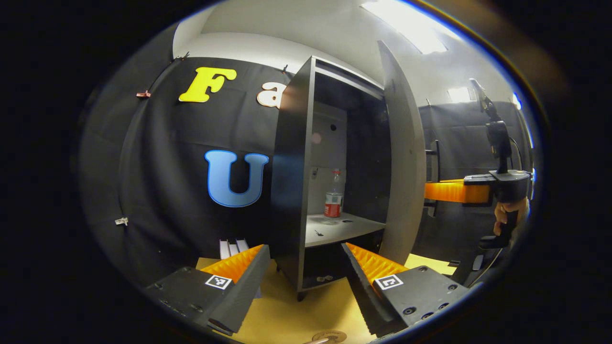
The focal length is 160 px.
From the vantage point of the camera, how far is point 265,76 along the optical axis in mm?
771

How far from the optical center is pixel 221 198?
642mm

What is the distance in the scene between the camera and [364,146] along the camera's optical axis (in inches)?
25.61

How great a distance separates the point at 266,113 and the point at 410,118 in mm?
708

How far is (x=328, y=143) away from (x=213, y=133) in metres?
0.572

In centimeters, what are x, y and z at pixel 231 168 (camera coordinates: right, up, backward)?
(-34.9, 3.0, -67.2)

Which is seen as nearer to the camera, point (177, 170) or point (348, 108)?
point (177, 170)

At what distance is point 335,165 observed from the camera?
74.2 cm

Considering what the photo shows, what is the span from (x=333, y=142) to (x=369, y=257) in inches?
27.06

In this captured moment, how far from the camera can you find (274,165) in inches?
23.55

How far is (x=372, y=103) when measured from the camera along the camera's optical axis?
0.576 metres

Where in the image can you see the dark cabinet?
(291, 181)

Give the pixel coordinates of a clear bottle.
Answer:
(333, 193)

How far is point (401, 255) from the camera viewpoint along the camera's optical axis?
38.7cm

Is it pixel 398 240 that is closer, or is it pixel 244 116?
pixel 398 240

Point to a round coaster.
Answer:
[330,337]

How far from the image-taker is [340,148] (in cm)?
75.6

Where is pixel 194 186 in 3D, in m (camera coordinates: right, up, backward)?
(-0.512, -0.064, -0.574)

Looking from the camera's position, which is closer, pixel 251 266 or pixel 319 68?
pixel 251 266

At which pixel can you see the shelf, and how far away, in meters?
[334, 228], 0.475 meters

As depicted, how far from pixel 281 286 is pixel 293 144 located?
25.49 inches
